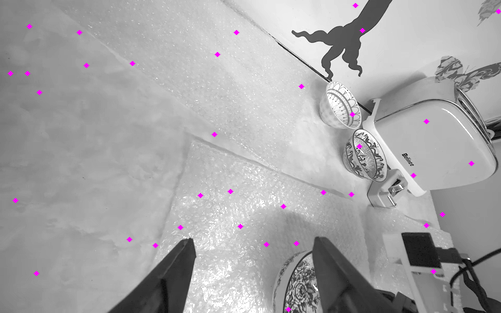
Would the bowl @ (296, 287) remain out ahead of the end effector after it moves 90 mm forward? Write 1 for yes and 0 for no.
0
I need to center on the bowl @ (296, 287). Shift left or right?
right
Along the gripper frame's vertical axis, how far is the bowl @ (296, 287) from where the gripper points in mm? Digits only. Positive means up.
-140
